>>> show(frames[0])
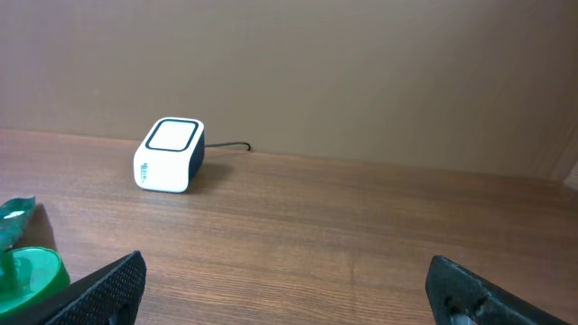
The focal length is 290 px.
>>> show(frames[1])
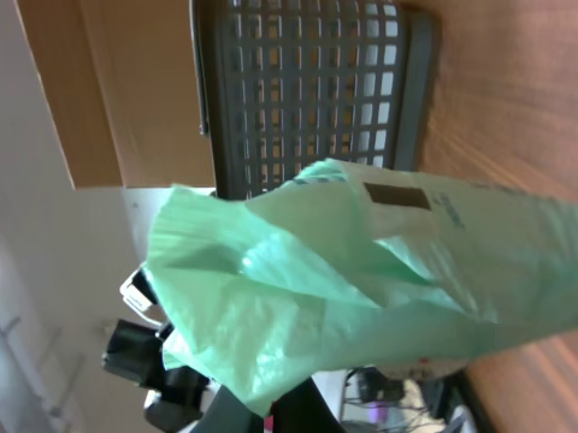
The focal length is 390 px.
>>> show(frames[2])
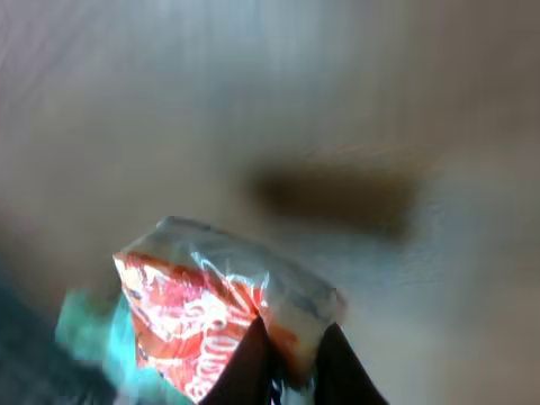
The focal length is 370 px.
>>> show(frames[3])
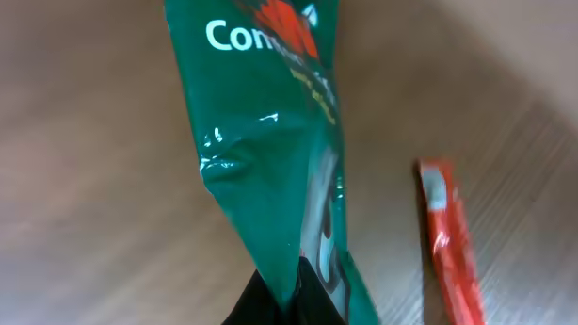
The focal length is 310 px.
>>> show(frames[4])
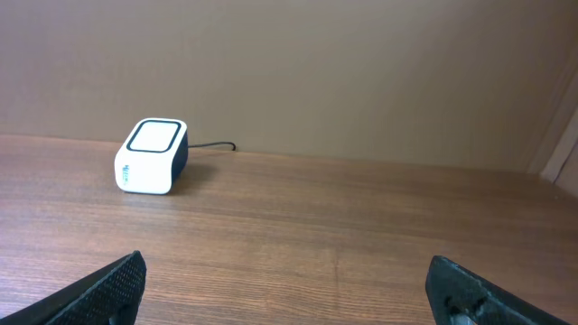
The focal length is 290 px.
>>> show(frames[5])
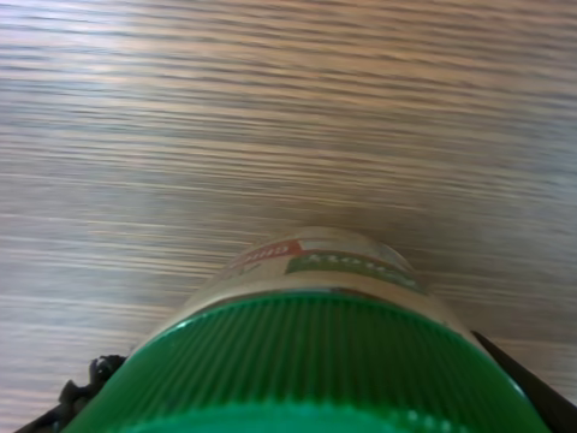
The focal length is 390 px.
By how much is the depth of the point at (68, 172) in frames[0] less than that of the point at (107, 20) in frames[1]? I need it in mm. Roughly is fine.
373 millimetres.

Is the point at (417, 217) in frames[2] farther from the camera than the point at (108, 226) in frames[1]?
No.

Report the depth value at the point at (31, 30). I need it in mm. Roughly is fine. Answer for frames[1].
Roughly 889 millimetres.

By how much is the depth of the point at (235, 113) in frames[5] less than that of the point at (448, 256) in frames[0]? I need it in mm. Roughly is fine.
249 millimetres.

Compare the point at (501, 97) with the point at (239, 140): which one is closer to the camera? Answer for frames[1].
The point at (501, 97).

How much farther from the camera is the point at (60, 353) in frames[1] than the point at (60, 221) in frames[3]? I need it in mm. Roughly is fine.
3069 millimetres.

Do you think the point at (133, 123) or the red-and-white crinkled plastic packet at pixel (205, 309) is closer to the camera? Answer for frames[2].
The red-and-white crinkled plastic packet at pixel (205, 309).

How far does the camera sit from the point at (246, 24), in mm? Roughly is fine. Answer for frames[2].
Roughly 94 millimetres.

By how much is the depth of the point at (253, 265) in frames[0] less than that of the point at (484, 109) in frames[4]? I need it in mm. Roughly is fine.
241 millimetres.

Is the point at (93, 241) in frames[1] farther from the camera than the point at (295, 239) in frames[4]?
Yes.

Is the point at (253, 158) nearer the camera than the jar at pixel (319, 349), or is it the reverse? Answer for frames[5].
The jar at pixel (319, 349).

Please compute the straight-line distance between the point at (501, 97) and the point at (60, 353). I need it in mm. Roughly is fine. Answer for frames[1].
Roughly 3850 millimetres.

